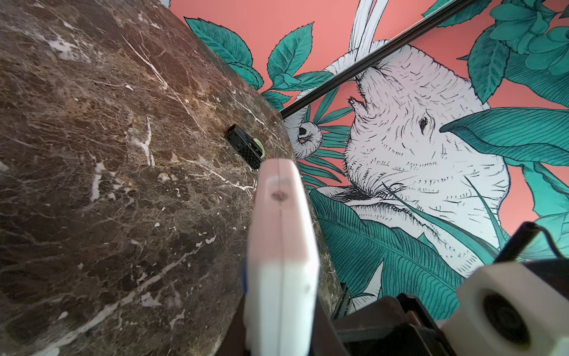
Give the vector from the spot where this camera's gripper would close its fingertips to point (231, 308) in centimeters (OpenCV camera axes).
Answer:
(-6.4, 12.4, 17.8)

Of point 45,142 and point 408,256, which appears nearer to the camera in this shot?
point 45,142

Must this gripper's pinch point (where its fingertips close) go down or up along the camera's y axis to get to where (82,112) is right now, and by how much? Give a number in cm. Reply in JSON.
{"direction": "up", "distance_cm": 10.7}

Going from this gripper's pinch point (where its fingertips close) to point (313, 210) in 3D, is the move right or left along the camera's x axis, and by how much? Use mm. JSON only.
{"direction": "right", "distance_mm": 139}

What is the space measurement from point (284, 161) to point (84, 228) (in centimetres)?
20.3

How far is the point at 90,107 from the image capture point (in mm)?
214

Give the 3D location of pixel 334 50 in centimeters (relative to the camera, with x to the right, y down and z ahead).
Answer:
(20.9, -42.2, 74.4)

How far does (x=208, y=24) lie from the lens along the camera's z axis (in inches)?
20.57

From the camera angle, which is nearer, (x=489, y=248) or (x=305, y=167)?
(x=489, y=248)

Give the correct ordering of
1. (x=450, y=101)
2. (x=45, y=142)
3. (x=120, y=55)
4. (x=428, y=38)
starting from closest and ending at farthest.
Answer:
(x=45, y=142), (x=120, y=55), (x=450, y=101), (x=428, y=38)

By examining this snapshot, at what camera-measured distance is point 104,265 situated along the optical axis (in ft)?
0.574

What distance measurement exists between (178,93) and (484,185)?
2.884 ft

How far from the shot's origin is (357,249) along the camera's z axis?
2.504ft

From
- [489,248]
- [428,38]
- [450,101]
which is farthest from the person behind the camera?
[428,38]

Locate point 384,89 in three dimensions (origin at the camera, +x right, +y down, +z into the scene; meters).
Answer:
(0.426, -0.307, 0.798)

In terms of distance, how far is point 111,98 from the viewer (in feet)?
0.784

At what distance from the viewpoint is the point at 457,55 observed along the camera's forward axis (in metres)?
0.702

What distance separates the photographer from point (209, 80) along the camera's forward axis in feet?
1.516

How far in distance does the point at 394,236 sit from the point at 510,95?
1.781 ft

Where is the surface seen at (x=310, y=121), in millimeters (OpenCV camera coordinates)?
(148, -217, 926)

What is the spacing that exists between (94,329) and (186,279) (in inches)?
3.39

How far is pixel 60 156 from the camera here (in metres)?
0.177

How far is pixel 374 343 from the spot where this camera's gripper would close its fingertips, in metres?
0.105

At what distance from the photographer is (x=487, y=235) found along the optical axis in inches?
23.89

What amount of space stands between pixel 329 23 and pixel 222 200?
0.633 m

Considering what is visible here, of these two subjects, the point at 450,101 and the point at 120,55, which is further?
the point at 450,101

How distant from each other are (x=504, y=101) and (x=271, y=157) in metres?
0.751
